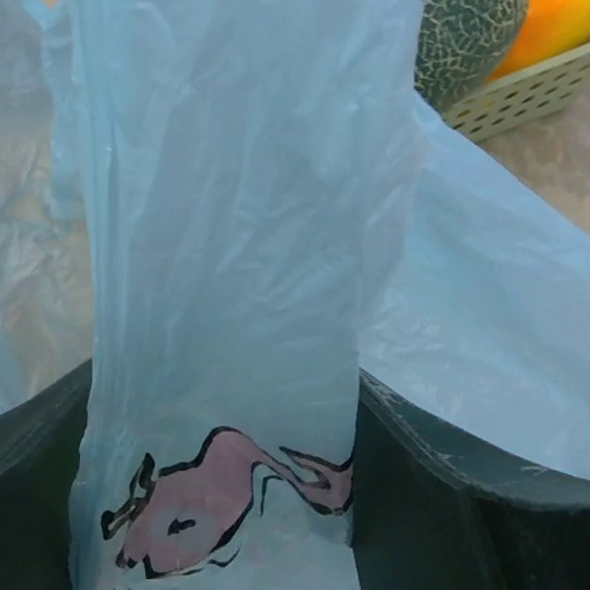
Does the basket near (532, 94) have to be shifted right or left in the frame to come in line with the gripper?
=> Left
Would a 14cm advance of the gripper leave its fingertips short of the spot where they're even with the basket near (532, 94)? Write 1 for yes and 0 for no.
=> 1
